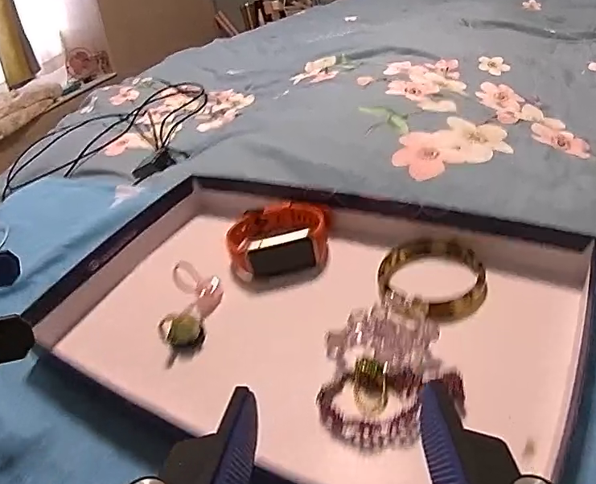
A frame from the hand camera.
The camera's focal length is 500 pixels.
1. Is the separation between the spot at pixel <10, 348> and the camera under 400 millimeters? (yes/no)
yes
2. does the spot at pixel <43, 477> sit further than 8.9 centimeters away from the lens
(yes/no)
yes
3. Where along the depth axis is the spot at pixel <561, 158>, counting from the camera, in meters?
0.513
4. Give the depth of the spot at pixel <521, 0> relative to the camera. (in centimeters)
140.1
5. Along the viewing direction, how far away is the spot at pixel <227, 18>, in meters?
2.823
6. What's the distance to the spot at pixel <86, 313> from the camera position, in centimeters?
31.4
